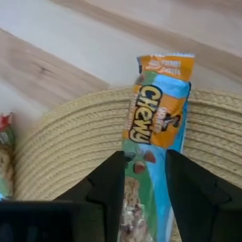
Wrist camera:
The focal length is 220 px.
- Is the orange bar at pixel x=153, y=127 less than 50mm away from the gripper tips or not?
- yes
